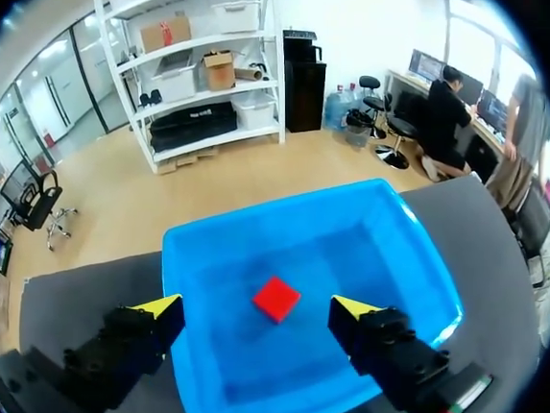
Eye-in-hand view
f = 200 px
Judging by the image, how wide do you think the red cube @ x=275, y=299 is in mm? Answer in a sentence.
That'd be about 32 mm.
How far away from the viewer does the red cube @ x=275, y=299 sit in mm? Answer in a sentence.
The camera is 158 mm from the red cube @ x=275, y=299.
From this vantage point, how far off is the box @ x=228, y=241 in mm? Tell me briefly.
Roughly 178 mm.
